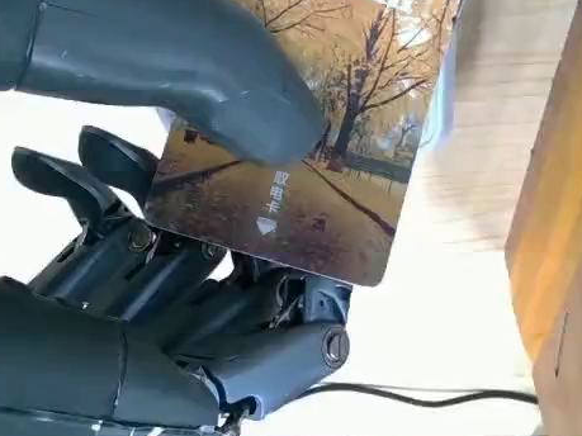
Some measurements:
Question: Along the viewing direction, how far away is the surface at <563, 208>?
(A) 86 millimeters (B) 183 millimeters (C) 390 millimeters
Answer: (B) 183 millimeters

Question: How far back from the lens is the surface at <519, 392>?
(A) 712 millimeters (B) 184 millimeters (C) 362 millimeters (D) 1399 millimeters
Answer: (C) 362 millimeters

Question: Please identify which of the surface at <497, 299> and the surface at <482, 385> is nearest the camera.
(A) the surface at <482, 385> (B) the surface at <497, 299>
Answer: (B) the surface at <497, 299>

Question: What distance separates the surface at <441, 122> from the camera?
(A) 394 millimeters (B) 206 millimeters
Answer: (B) 206 millimeters

